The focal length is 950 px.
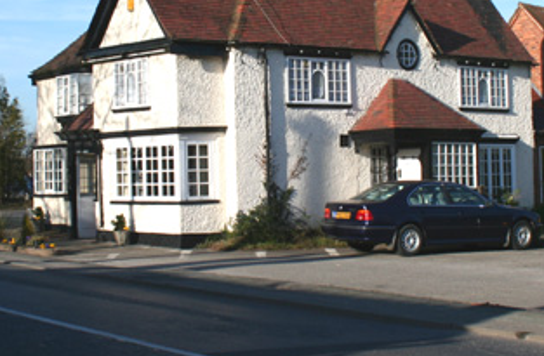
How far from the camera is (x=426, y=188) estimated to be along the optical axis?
2191cm

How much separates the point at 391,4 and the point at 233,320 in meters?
17.0

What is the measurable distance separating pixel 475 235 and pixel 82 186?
12906 mm

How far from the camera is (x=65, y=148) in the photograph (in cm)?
3152

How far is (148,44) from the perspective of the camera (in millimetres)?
24508

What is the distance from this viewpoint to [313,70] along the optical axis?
1013 inches

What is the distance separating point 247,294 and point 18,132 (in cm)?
3794

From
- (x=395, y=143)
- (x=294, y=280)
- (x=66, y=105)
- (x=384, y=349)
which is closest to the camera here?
(x=384, y=349)

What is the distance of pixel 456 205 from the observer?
22131mm

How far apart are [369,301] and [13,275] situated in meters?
7.88

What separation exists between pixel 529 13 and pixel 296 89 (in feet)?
53.4

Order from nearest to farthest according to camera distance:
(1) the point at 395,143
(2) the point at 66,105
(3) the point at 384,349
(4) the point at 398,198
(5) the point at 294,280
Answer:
(3) the point at 384,349
(5) the point at 294,280
(4) the point at 398,198
(1) the point at 395,143
(2) the point at 66,105

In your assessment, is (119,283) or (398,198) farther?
(398,198)

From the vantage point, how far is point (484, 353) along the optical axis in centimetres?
995

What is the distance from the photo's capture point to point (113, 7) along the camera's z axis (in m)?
26.5

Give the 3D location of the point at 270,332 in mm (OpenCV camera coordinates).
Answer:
(-17, 1831, 11398)

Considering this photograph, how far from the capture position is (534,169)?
99.1 feet

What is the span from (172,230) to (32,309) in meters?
11.3

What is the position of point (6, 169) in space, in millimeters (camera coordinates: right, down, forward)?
(-13898, -483, 50082)

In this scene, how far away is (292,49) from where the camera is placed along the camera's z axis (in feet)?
82.5

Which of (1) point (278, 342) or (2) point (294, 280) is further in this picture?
(2) point (294, 280)

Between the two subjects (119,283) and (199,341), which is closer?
(199,341)

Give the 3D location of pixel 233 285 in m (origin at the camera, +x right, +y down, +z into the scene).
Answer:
(-0.66, 1.86, 16.58)
